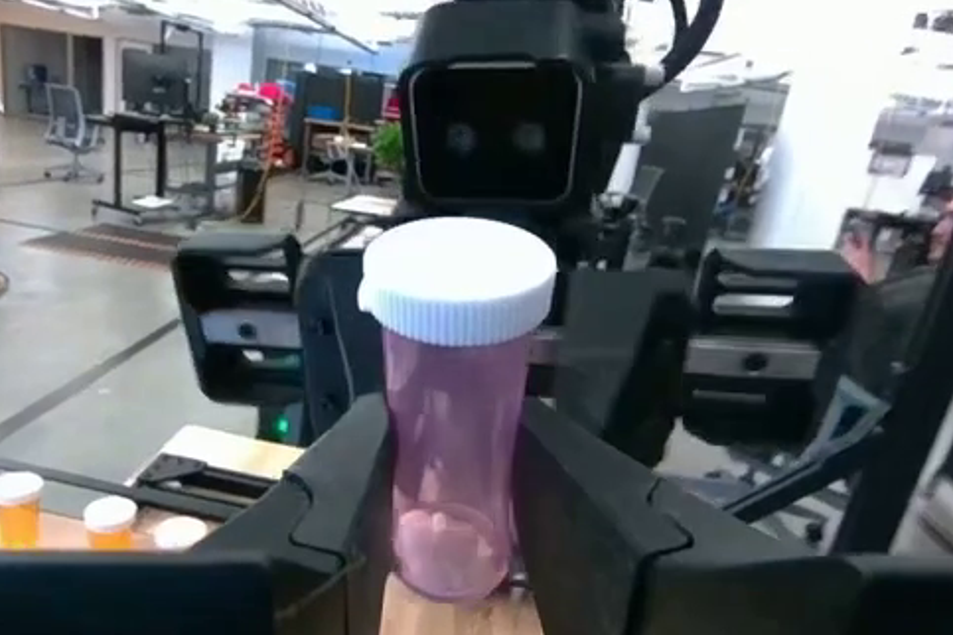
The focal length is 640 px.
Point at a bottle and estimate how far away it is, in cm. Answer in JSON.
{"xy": [458, 282], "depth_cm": 8.3}
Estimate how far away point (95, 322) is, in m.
3.404
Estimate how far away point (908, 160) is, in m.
3.929
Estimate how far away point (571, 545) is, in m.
0.076
